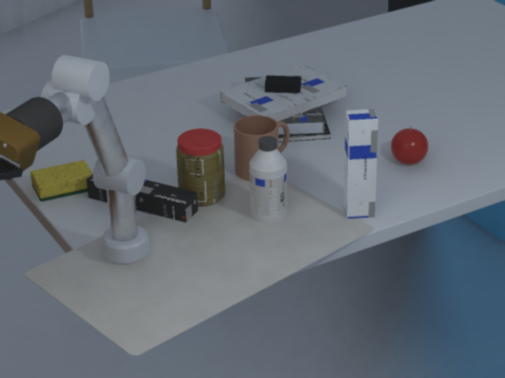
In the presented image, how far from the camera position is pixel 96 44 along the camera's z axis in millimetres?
3820

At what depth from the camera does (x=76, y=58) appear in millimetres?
1774

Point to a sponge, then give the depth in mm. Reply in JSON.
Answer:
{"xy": [61, 180], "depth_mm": 2167}

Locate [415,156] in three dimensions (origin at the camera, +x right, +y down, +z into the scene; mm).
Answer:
(290, -58, 2221)

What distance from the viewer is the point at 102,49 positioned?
3789 mm

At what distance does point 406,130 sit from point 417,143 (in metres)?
0.035

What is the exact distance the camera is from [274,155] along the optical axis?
2.043 metres

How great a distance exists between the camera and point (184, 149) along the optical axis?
2091 mm

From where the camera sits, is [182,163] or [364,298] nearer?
[182,163]

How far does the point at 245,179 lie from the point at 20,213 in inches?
70.32

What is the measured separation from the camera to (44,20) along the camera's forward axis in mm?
5184

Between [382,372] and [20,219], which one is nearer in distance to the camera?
[382,372]

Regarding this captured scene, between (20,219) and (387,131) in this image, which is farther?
(20,219)

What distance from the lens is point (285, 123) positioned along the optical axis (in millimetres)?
2240

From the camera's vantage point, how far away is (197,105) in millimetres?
2476

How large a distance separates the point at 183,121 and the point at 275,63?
0.320 meters

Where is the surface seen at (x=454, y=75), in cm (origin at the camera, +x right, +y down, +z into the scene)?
(41.5, -23.3, 257.2)

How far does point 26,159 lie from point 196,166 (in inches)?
19.38
